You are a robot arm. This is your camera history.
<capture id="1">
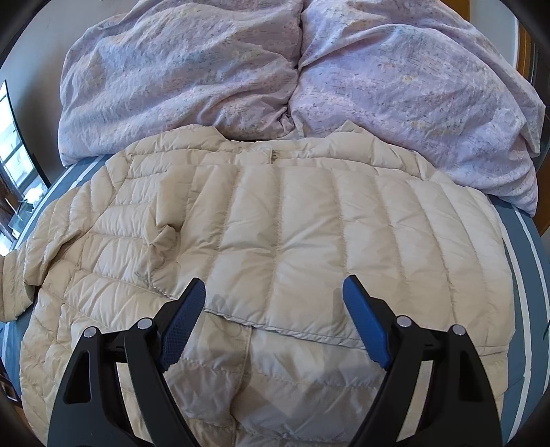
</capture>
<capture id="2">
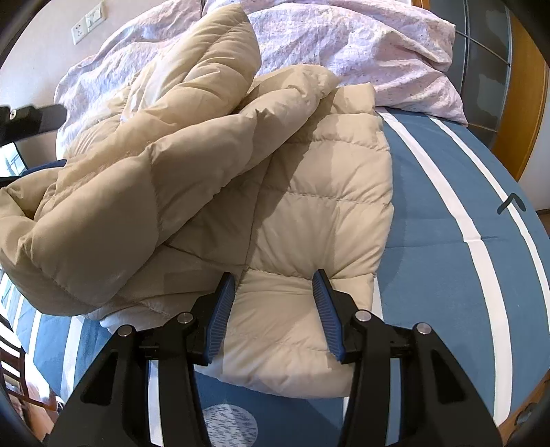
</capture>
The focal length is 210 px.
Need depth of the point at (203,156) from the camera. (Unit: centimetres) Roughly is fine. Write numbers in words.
Eight centimetres

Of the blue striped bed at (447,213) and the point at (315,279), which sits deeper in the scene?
The blue striped bed at (447,213)

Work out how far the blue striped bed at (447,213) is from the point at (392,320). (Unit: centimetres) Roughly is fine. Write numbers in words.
Thirteen centimetres

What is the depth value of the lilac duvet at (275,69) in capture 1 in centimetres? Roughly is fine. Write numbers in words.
Twenty-five centimetres

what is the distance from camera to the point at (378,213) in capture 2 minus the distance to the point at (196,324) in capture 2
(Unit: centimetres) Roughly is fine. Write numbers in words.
Four centimetres

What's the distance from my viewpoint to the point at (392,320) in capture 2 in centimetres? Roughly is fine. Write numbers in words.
Eleven centimetres

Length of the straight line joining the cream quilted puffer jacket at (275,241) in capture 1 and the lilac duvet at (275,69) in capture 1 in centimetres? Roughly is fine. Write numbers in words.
Twenty-five centimetres

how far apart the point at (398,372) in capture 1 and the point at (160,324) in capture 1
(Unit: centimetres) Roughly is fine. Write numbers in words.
Nine centimetres

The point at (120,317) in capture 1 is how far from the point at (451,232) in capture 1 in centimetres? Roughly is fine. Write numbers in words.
Twenty-eight centimetres

